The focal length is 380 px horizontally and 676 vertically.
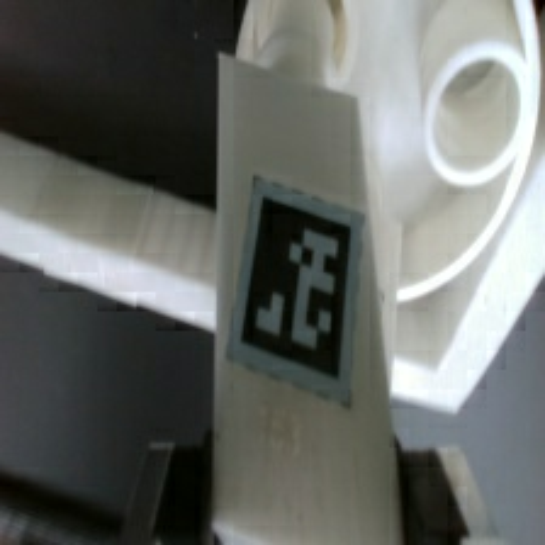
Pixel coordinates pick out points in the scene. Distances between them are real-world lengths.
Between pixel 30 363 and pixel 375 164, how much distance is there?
28.7cm

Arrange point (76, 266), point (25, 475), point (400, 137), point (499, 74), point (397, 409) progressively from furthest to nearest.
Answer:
point (25, 475), point (397, 409), point (76, 266), point (400, 137), point (499, 74)

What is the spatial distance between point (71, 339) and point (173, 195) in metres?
0.133

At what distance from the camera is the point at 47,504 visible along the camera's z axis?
1.478 ft

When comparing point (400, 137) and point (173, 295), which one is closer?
point (400, 137)

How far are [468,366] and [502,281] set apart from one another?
0.114 feet

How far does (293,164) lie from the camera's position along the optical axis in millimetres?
86

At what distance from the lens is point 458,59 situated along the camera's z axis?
4.62 inches

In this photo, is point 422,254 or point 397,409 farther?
point 397,409

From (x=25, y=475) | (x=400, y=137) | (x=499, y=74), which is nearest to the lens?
(x=499, y=74)

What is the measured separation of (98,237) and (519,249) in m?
0.183

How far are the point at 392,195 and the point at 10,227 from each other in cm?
18.0

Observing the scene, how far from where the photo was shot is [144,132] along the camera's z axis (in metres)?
0.190

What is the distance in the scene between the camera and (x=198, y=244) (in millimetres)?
199

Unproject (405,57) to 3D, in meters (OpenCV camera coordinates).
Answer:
(0.048, -0.044, 0.144)

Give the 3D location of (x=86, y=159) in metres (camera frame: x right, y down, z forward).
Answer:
(-0.100, -0.032, 0.202)

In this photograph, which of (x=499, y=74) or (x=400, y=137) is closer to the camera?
(x=499, y=74)

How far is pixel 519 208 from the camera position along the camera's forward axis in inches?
5.49

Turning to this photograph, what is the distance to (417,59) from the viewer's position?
0.469 feet

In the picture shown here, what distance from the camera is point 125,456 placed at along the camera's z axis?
0.359 metres

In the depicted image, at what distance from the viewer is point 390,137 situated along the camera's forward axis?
15.9 centimetres

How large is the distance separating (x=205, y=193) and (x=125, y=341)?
0.374ft

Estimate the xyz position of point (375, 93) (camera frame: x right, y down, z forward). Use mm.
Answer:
(39, -39, 151)
